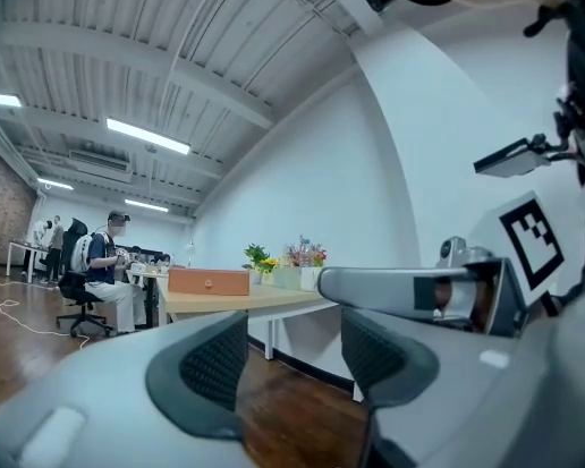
Input: Based on this photo, what's the distance between pixel (364,130) and pixel (331,194)? I need it in centimeters.
Output: 58 cm.
Input: Along the camera's viewing axis, how much farther is pixel (364,130) than pixel (382,87)? I need it in centimeters.
Output: 37 cm.
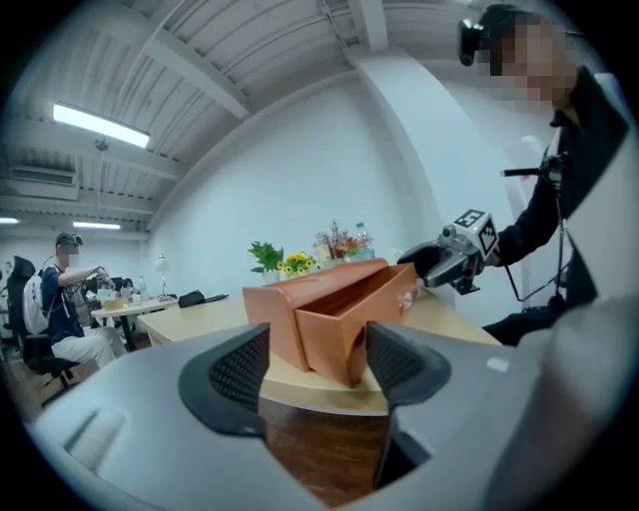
Input: Based on this photo, what's the distance between pixel (194,264) and pixel (202,202)? I need it in centimeters.
Output: 94 cm.
Input: Along the camera's viewing axis, how much farther is pixel (411,230) than pixel (303,358)? I need it in centimeters.
Output: 84 cm.
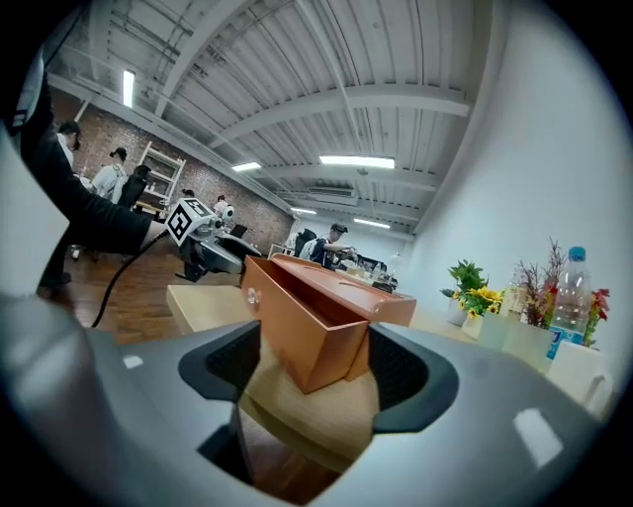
Input: Based on this photo, what's the distance between pixel (352,236) and pixel (372,229)? I need it in centimeters.
Output: 72 cm.
